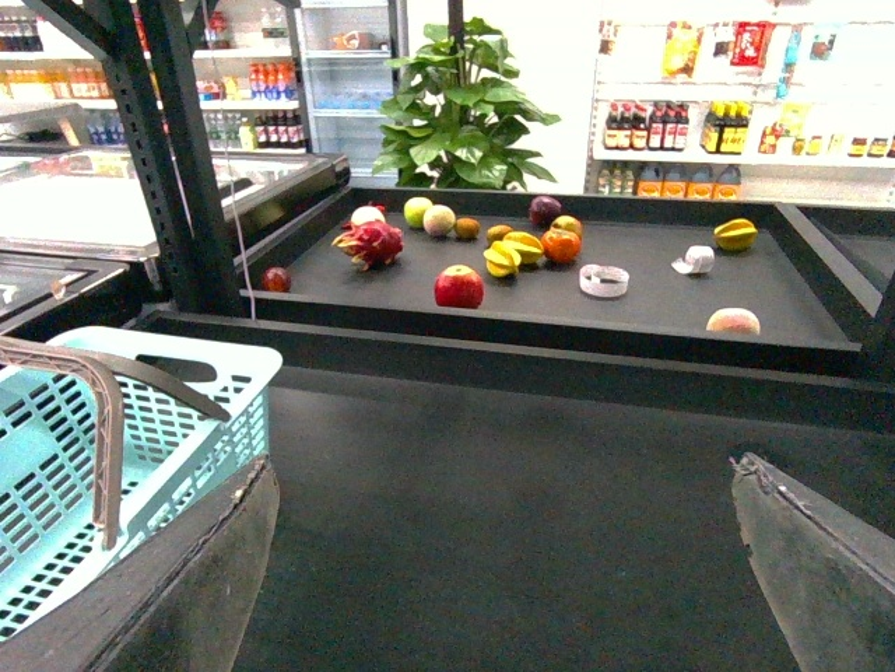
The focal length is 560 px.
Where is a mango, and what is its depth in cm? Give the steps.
Location: (734, 319)
Edges: (710, 319), (758, 322)
Size in pixels = √((758 - 710)² + (322 - 319)²) = 48 px
Real size ≈ 7.2 cm
Distance = focal length × real size / size in pixels = 560 × 7.2 / 48 = 84.0 cm
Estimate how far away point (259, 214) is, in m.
1.215
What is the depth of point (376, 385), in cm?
83.7
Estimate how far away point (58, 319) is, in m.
0.793
